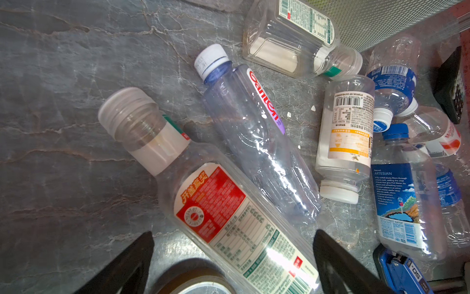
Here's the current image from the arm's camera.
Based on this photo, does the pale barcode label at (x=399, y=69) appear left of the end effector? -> No
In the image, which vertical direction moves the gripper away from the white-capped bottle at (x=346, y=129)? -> Down
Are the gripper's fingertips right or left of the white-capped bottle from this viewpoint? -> Left
